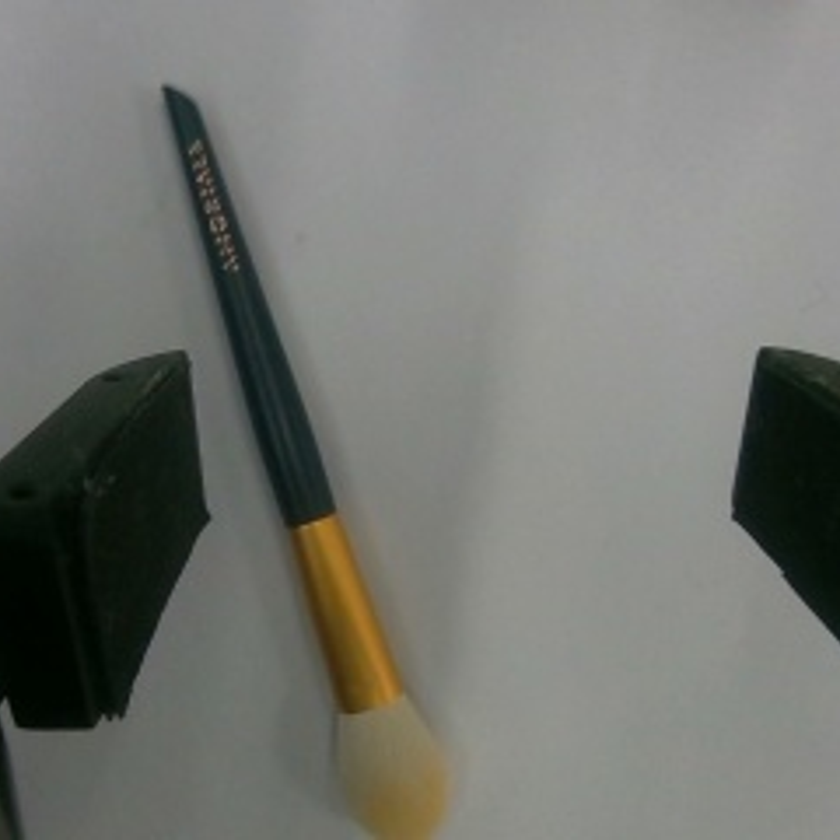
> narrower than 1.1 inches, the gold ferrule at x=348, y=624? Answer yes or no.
yes
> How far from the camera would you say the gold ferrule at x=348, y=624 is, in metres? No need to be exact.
Maybe 0.18 metres.
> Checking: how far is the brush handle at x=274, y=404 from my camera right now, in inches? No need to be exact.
7 inches from the camera.
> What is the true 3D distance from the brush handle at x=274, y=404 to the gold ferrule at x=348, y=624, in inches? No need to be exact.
My estimate is 2 inches.
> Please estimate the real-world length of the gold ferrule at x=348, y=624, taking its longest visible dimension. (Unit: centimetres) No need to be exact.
Best guess, 4 centimetres.
